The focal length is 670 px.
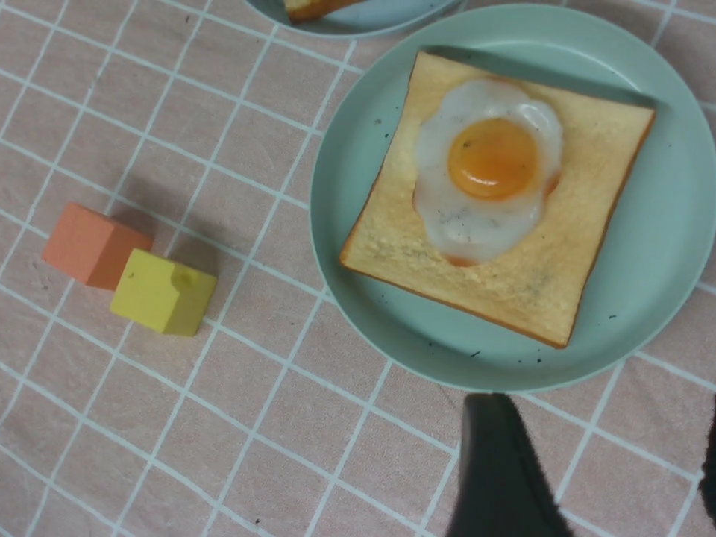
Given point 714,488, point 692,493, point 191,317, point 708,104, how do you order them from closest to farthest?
1. point 714,488
2. point 692,493
3. point 708,104
4. point 191,317

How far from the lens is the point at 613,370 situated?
31.5 centimetres

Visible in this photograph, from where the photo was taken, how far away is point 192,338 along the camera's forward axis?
377 mm

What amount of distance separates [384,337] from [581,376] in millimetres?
92

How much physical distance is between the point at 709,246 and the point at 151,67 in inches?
12.76

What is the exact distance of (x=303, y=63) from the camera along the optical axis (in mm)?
388

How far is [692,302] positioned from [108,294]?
311 millimetres

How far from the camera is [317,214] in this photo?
352 mm

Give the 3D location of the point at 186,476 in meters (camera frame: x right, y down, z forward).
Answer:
(-0.093, 0.113, 0.363)

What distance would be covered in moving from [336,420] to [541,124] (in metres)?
0.18

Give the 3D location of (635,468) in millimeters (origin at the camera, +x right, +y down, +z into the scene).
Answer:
(124, 90, 305)

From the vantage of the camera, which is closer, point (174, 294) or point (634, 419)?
point (634, 419)

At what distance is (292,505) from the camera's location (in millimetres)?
345

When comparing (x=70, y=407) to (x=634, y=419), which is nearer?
(x=634, y=419)

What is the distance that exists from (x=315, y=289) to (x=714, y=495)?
0.26 metres

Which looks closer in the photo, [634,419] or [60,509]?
[634,419]

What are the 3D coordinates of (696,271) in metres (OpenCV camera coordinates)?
(0.145, 0.001, 0.296)

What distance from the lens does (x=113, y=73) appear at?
425 millimetres

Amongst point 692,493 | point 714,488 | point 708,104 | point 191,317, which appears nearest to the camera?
point 714,488

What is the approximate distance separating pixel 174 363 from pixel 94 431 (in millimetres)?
62

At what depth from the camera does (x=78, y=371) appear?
1.291ft

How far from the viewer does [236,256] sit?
37.9 cm

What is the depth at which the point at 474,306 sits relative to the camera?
319mm
